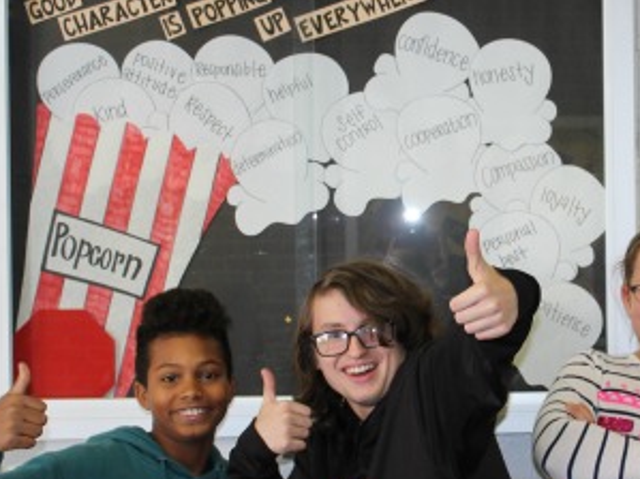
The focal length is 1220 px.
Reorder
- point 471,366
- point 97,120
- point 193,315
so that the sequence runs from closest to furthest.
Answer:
point 471,366 < point 193,315 < point 97,120

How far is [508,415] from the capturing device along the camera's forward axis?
1.98m

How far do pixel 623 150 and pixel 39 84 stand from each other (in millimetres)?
979

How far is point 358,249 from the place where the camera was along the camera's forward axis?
79.9 inches

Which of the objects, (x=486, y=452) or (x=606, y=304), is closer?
(x=486, y=452)

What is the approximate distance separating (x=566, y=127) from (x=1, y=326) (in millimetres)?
987

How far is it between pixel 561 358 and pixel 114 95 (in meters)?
0.87

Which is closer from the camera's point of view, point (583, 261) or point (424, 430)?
point (424, 430)

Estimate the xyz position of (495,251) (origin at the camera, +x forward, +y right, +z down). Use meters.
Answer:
(2.01, 0.29, 0.02)

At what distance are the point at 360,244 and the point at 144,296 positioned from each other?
0.37 metres

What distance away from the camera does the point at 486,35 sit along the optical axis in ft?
6.62

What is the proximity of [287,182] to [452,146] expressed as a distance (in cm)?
28

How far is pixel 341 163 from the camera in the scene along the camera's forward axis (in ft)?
6.69

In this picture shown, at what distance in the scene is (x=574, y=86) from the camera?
2.00 metres

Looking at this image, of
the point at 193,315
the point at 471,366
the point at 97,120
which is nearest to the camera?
the point at 471,366

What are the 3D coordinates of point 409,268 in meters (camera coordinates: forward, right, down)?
(2.01, 0.15, 0.05)

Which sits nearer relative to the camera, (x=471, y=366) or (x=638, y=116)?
(x=471, y=366)

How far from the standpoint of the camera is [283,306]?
2046mm

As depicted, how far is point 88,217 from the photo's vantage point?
6.81ft

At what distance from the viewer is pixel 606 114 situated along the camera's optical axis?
6.50 feet

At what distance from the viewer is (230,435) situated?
2035 millimetres

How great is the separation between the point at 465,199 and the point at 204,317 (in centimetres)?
53

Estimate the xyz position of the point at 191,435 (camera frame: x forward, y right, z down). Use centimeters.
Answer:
(167, -17, 26)
